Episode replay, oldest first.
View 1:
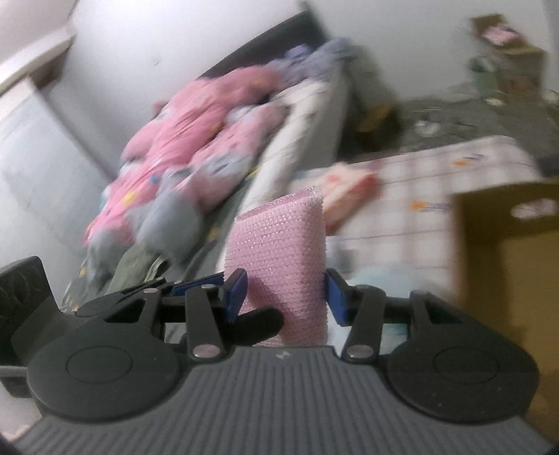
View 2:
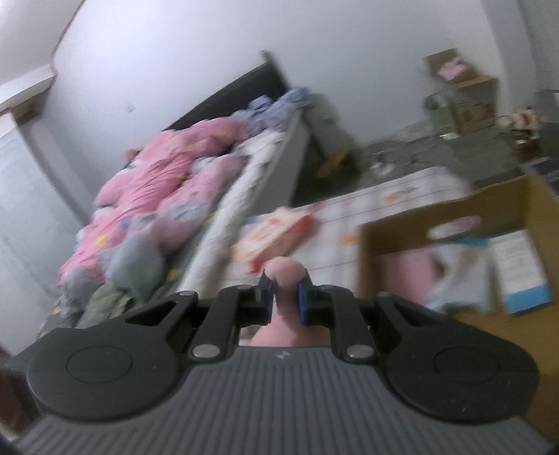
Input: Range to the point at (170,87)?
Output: 6.3 feet.
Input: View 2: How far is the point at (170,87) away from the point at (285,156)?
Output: 5.0 feet.
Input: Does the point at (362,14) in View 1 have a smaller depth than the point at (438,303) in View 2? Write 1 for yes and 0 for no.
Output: 0
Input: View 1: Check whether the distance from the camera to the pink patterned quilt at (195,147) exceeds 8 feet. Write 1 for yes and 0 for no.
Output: 0
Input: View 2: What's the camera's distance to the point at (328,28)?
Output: 4.4 feet.
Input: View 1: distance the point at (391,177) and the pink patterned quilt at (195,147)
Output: 3.3 feet.
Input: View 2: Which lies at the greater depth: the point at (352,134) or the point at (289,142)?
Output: The point at (352,134).
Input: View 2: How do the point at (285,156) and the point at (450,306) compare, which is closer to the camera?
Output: The point at (450,306).
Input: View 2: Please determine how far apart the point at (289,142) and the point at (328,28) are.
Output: 2.9 feet.
